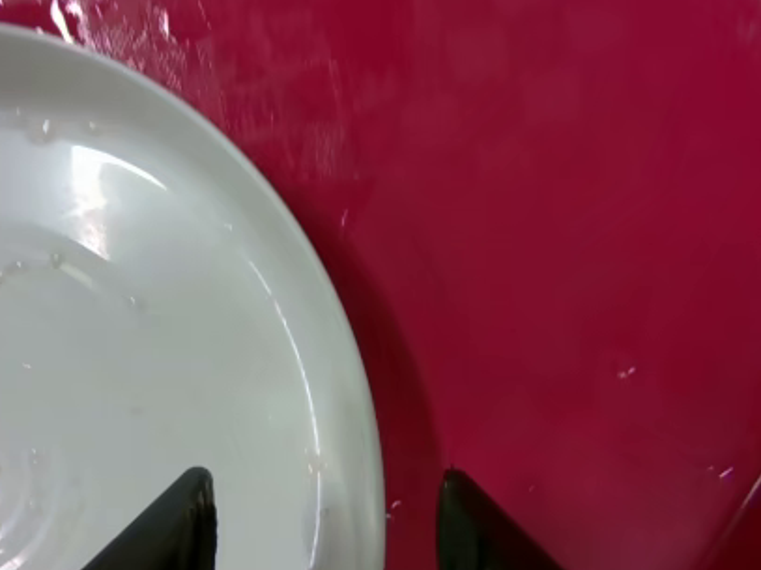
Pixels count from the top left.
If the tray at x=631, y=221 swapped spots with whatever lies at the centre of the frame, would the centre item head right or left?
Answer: right
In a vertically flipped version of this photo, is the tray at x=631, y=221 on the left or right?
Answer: right
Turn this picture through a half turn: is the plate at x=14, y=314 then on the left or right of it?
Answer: right
